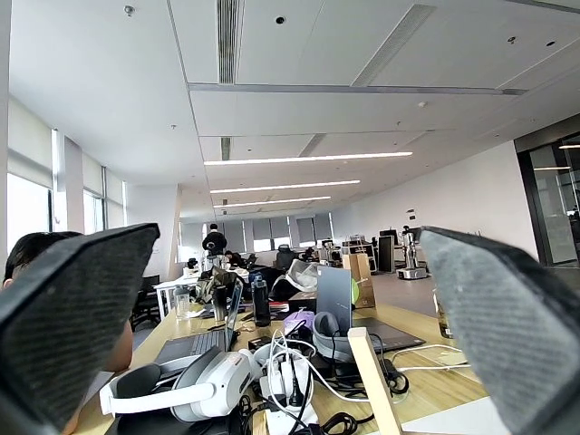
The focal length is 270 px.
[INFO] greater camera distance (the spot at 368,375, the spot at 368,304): the spot at 368,304
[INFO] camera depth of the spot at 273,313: 1.396 metres
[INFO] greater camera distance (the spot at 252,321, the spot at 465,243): the spot at 252,321
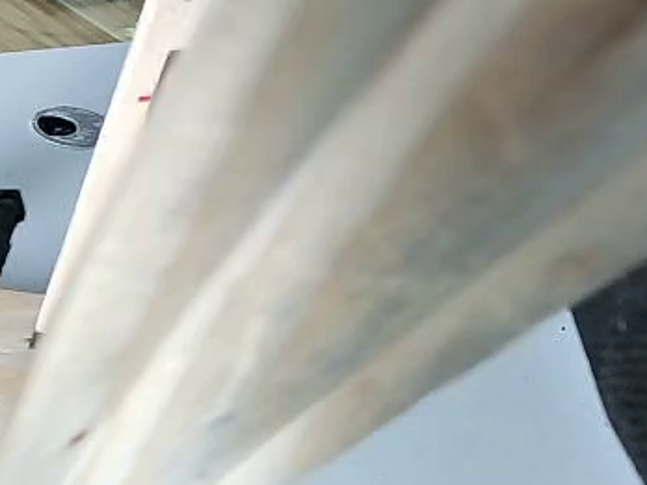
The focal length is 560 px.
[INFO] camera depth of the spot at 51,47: 0.532 metres
